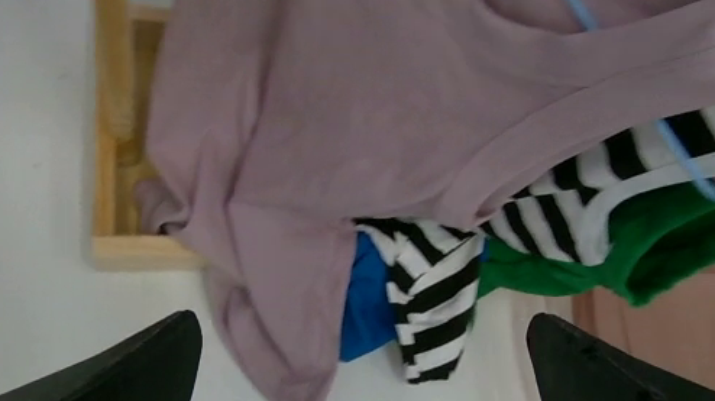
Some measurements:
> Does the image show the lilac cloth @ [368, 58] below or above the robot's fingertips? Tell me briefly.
The lilac cloth @ [368, 58] appears above the robot's fingertips in the image.
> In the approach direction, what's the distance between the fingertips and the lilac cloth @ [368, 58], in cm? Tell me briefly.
23.9 cm forward.
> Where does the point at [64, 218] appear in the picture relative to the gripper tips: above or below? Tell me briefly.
The point at [64, 218] appears above the gripper tips in the picture.
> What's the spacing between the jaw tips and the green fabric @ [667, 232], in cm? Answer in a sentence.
The gap is 28.3 cm.
